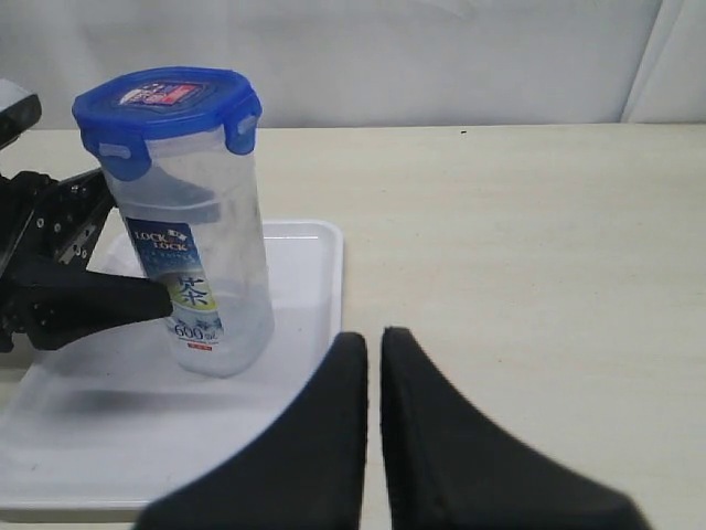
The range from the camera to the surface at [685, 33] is 58 centimetres.
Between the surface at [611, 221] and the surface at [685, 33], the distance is 25 centimetres.
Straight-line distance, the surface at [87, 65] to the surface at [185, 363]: 47 centimetres.
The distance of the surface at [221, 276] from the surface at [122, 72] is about 47 centimetres.
